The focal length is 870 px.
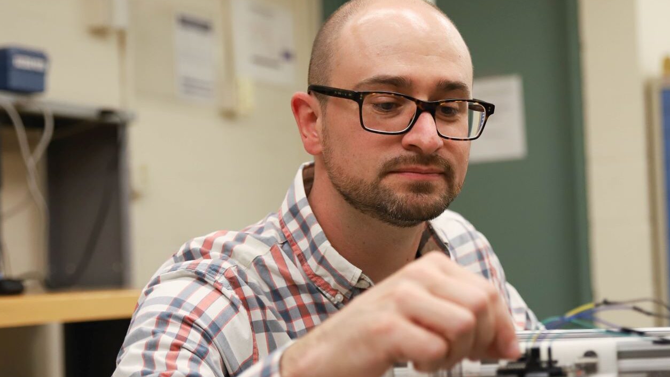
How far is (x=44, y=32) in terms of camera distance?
95.8 inches

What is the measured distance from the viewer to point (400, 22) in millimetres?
1145

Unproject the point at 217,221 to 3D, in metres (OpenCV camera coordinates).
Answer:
(-0.41, 0.11, 3.02)

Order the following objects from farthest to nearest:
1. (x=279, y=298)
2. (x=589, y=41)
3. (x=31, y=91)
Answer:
(x=589, y=41)
(x=31, y=91)
(x=279, y=298)

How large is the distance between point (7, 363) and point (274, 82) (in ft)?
4.95

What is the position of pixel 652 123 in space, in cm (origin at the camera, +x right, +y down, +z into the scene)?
(109, -23, 297)

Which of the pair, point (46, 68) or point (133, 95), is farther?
point (133, 95)

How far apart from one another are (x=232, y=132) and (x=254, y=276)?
2055mm

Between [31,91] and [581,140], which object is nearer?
[31,91]

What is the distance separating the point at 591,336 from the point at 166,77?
2263 millimetres

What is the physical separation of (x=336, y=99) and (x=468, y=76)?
0.18 metres

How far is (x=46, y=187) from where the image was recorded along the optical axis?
2.45m

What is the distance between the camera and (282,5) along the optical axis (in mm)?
3475

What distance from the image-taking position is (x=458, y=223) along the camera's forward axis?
1577 millimetres

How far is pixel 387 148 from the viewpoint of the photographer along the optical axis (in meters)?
1.11

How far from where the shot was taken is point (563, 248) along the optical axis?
10.6ft

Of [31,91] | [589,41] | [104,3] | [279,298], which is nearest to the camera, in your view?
[279,298]

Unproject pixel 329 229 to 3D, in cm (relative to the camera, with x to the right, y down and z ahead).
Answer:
(-1, 6, 123)

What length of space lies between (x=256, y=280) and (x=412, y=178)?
0.77 ft

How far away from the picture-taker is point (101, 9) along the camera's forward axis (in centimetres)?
257

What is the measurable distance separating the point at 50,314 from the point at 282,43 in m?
1.95

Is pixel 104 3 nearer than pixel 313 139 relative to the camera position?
No

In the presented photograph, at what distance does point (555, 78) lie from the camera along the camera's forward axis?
129 inches
